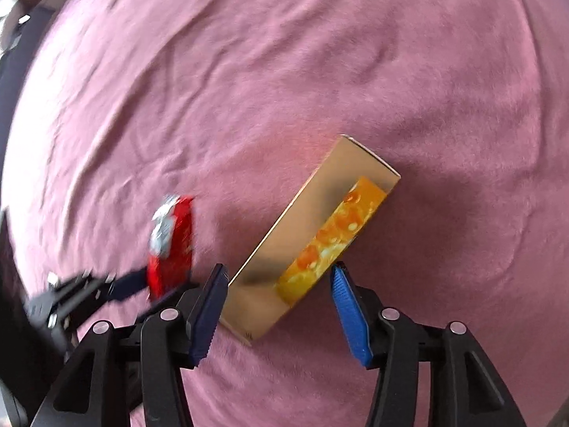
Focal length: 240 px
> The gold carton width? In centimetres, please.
3.5 cm.
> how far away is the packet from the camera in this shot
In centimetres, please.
14.8 cm.
